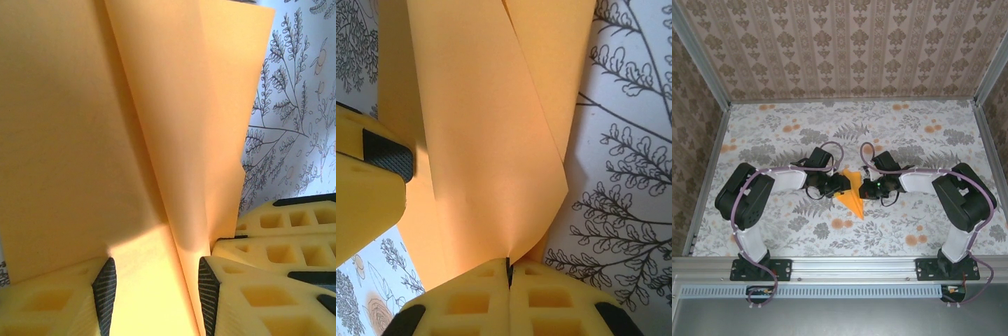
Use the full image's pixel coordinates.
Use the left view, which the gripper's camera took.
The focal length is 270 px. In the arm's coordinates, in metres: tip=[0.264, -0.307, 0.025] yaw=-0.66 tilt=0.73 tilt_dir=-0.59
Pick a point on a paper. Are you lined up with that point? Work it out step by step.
Paper: at (87, 126)
Going straight down, the gripper lands at: (137, 252)
Gap right in the picture ≈ -0.015 m
Gap up in the picture ≈ 0.050 m
Picture right, in the arm's axes = (cos(yaw), sin(yaw)) = (cos(-0.66), sin(-0.66)) = (0.790, -0.613)
Picture up, in the arm's axes = (-sin(yaw), cos(yaw)) = (0.613, 0.790)
Move = gap right × picture right + gap up × picture up = -0.015 × (0.790, -0.613) + 0.050 × (0.613, 0.790) = (0.019, 0.049) m
Goal = tip + move = (0.264, -0.307) + (0.019, 0.049) = (0.283, -0.258) m
Length of the move = √(0.019² + 0.049²) = 0.053 m
Lined up (within 0.02 m)? 0.053 ≥ 0.02, so no
